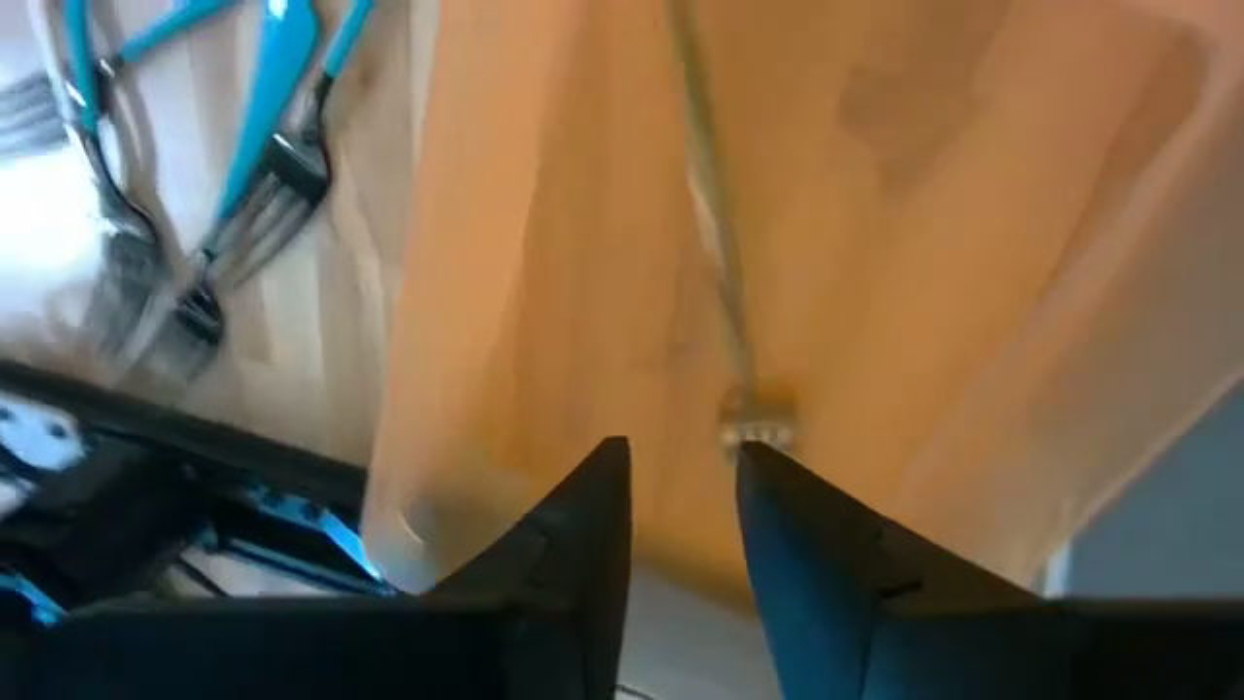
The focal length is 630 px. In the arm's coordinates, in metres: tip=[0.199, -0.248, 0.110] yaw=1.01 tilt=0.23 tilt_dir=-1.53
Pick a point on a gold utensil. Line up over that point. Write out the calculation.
Gold utensil: at (714, 234)
Going straight down, the gripper lands at: (724, 258)
Error right in the image ≈ -0.004 m
Error up in the image ≈ 0.008 m
Image right, in the arm's axes = (cos(yaw), sin(yaw)) = (cos(1.01), sin(1.01)) = (0.532, 0.847)
Image up, in the arm's axes = (-sin(yaw), cos(yaw)) = (-0.847, 0.532)
Move = error right × image right + error up × image up = -0.004 × (0.532, 0.847) + 0.008 × (-0.847, 0.532) = (-0.009, 0.001) m
New position = tip + move = (0.199, -0.248) + (-0.009, 0.001) = (0.190, -0.247) m
Distance to move = √((-0.009)² + 0.001²) = 0.009 m
Lined up before moving (within 0.02 m)? 0.009 < 0.02, so yes
